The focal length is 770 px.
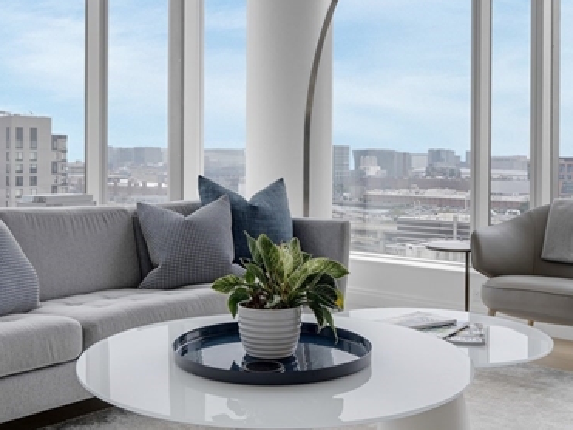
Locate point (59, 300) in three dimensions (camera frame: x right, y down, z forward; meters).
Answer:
(-0.98, 0.36, 3.27)

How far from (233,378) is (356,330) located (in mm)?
658

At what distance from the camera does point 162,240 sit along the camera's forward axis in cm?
362

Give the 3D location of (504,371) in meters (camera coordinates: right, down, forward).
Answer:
(1.01, 0.73, 3.69)

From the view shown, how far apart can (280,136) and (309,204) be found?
484mm

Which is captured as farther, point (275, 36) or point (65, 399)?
point (275, 36)

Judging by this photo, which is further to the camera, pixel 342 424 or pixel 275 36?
pixel 275 36

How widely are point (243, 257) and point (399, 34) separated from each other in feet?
7.46

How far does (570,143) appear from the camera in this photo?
457 centimetres

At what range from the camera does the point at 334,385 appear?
1929 millimetres

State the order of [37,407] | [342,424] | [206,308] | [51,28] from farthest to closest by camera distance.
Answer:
[51,28] > [206,308] > [37,407] > [342,424]

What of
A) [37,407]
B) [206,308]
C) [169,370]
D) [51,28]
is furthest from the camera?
[51,28]

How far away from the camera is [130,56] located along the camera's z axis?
189 inches

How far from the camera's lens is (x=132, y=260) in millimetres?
3699

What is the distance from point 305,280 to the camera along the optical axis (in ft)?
6.77

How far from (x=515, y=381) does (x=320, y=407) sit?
2.05m

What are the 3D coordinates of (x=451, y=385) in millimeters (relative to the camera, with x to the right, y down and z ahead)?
(397, 411, 1906)

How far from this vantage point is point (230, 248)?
3715mm

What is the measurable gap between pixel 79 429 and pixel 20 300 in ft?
1.71

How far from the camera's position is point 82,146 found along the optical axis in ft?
15.0

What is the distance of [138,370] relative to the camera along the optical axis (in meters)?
2.03

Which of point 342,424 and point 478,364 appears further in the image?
point 478,364

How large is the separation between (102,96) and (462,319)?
2.62 meters
